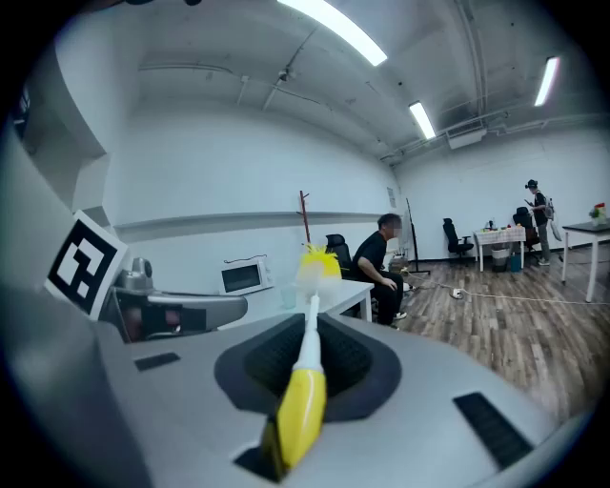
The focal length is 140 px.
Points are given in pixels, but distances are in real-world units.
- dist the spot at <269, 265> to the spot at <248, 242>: 0.54m.
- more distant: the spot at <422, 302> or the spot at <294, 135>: The spot at <294, 135>.
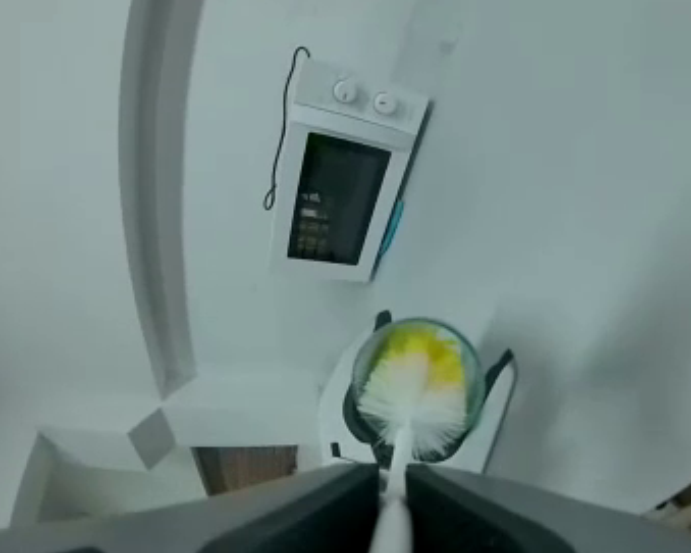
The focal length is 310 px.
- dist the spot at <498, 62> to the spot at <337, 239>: 0.44m.
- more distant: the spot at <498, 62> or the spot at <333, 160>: The spot at <333, 160>.
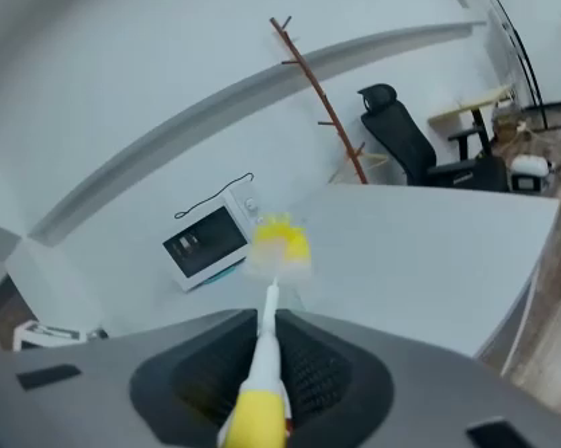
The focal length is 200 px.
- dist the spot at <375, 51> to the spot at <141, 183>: 1.85m.
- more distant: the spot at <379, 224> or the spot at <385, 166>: The spot at <385, 166>.
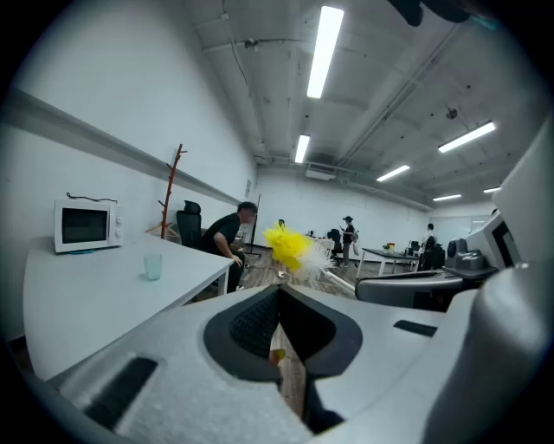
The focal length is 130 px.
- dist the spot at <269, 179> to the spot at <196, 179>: 3.10m.
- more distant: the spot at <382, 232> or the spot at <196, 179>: The spot at <382, 232>.
